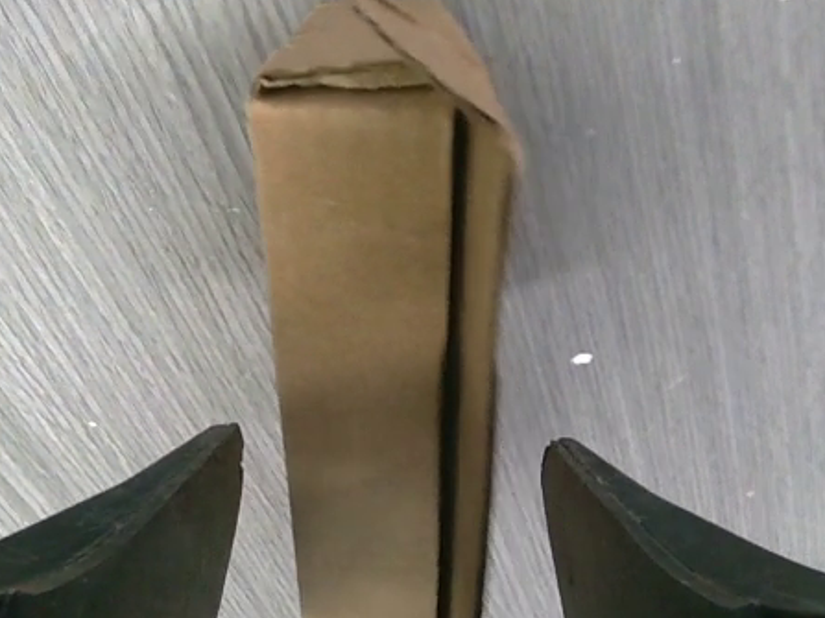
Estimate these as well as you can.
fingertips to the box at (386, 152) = 79 mm
